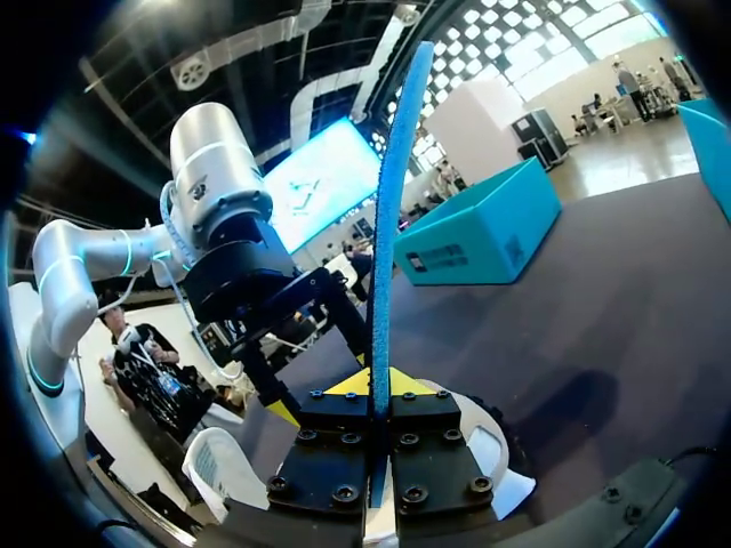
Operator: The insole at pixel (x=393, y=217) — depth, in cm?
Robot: 7.1 cm.
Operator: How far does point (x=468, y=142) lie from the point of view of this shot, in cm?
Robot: 483.3 cm.
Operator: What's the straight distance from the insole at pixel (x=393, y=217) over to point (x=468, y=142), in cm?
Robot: 617.7 cm.
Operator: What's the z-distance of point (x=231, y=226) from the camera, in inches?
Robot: 7.0 in.
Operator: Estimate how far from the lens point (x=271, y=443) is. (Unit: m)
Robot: 0.352 m.
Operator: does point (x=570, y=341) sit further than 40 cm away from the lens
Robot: No.
